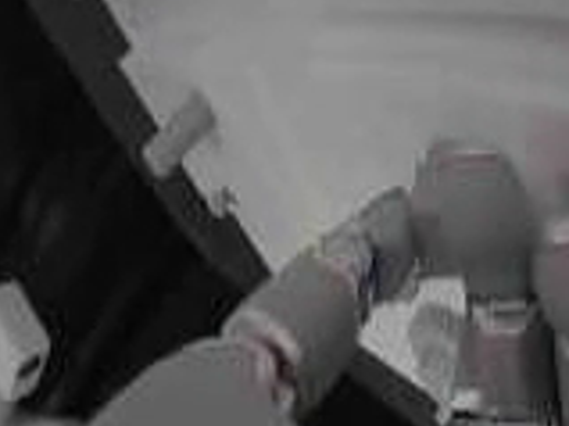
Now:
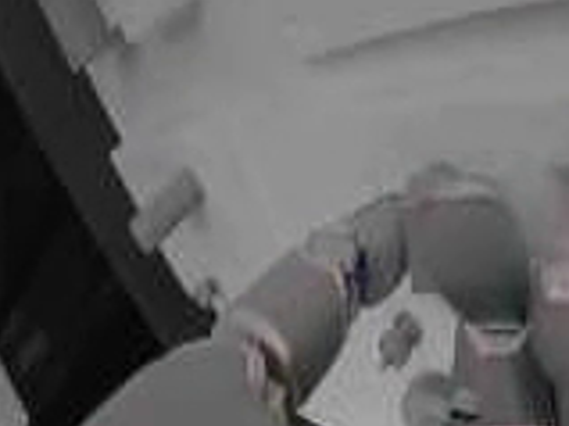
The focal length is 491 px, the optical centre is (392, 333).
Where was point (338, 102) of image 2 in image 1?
[349, 57]
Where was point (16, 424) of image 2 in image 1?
[38, 348]
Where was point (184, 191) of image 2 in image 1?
[197, 113]
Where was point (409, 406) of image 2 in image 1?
[417, 332]
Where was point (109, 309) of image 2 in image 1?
[125, 184]
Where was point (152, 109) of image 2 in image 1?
[160, 27]
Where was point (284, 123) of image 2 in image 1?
[295, 65]
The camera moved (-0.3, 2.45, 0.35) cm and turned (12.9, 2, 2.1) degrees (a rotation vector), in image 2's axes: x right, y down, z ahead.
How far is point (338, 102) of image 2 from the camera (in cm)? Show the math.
Same point in image 1: (349, 57)
Lens distortion: too large to triangulate
Depth: about 14.6 cm
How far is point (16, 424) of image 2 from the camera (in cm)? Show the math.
Same point in image 1: (38, 348)
Lens distortion: too large to triangulate
Depth: about 21.7 cm
